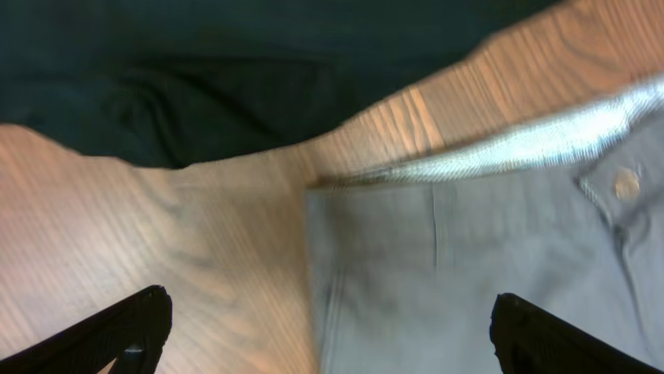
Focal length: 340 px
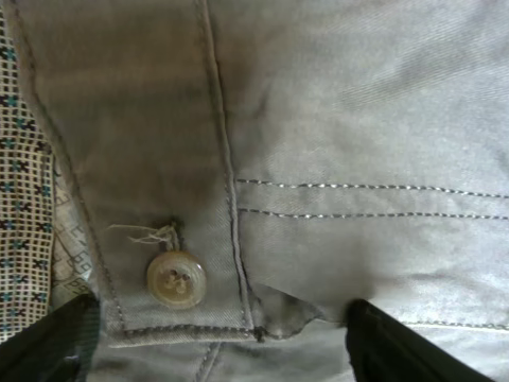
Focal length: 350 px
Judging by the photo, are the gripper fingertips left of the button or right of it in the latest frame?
right

